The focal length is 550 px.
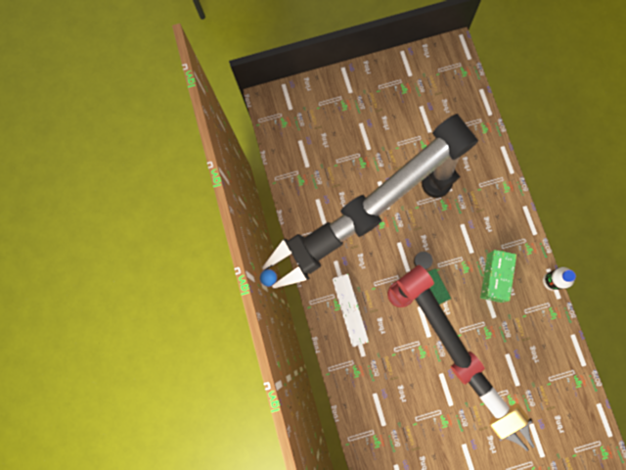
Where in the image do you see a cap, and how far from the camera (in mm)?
(424, 259), 1524 mm

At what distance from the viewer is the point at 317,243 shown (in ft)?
4.056

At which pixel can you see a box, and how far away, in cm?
[498,276], 145.7 cm

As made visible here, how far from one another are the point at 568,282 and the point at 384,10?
162.4 centimetres

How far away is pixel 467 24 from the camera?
167.4cm

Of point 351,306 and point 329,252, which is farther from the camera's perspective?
point 351,306

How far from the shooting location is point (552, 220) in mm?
2285

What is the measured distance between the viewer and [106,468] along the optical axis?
217.6cm

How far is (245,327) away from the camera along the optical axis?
225.8 cm

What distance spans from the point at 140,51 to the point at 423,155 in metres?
1.830

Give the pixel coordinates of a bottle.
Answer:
[558,278]

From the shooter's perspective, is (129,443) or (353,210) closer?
(353,210)

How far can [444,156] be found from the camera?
1.159 meters

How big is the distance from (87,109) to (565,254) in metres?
2.180

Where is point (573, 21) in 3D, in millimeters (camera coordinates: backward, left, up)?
(-2457, -1185, 970)

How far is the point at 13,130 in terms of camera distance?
2.476 meters

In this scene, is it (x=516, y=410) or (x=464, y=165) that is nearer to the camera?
(x=516, y=410)

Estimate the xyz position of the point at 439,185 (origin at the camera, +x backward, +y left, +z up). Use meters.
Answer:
(-1.477, -0.345, 0.134)

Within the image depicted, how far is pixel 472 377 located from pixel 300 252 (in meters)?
0.519

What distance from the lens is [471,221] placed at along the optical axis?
1.567m
